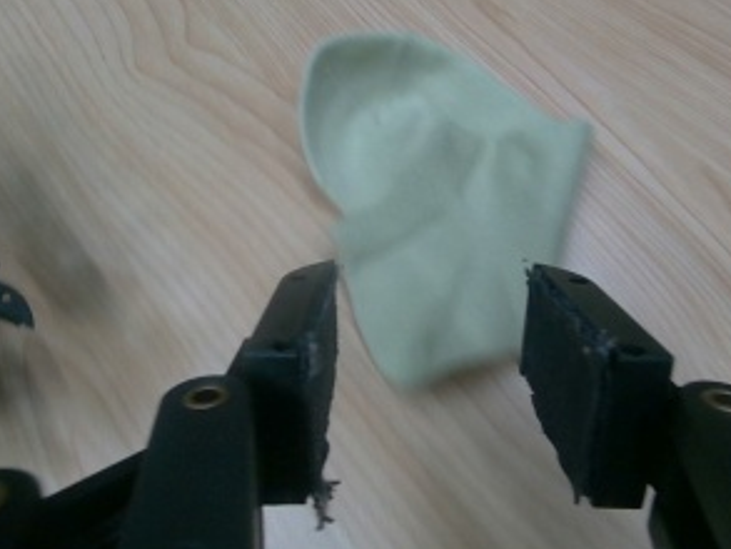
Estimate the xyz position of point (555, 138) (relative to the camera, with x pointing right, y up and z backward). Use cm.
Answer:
(6.9, 4.9, -19.6)

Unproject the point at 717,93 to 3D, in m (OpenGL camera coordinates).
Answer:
(0.133, 0.068, -0.201)

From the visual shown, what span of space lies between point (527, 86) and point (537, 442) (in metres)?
0.14

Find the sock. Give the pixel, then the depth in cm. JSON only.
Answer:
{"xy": [437, 195], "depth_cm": 18.5}

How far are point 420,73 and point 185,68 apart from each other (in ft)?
0.33

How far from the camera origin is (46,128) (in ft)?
0.77

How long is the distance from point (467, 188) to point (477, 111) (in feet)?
0.14

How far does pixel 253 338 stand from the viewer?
0.255 ft

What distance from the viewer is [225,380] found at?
7.5cm

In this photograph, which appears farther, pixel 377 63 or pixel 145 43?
pixel 145 43

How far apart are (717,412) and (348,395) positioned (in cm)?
12.2

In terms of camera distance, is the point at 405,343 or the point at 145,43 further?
the point at 145,43

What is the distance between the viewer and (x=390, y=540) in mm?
157

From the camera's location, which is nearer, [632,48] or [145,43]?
[632,48]

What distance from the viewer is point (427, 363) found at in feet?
0.56

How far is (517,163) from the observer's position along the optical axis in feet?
0.63

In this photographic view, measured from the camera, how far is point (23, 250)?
0.21 metres

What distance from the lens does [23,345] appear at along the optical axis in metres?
0.20
